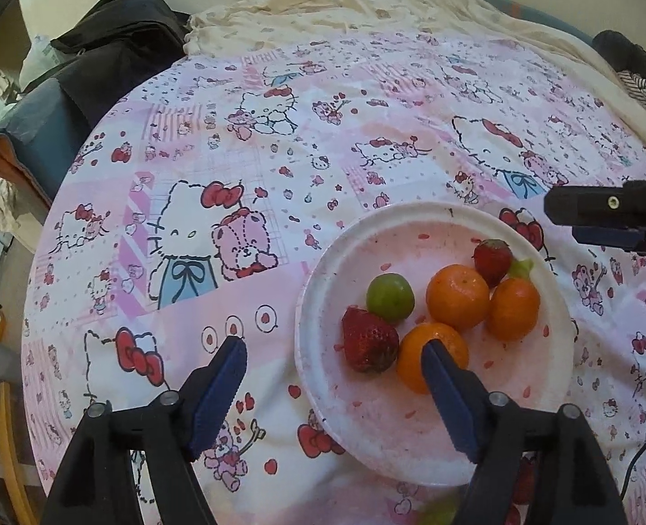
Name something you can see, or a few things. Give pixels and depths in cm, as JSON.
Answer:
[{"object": "shallow white round plate", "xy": [331, 259], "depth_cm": 18.7}, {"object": "pink cartoon-cat printed cloth", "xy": [204, 168], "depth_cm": 25.8}]

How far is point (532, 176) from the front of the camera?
226mm

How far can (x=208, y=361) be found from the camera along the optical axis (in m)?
0.169

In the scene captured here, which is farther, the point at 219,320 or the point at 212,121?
the point at 212,121

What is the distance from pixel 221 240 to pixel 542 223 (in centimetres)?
27.1

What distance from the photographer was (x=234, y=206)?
22.3 cm

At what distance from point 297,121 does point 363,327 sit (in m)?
0.255

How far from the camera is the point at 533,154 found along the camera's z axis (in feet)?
0.789

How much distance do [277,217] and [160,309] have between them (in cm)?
11.6

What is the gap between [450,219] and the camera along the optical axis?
8.03 inches

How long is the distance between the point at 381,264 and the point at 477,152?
0.179 m

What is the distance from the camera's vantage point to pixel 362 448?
0.123 meters

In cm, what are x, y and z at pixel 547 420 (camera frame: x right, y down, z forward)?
(6.5, 4.6, 5.2)

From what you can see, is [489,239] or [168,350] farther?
[489,239]

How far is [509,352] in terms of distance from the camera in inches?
6.42

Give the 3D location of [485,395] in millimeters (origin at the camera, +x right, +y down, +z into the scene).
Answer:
(51, 42, 70)

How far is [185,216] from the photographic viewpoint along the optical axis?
8.89 inches
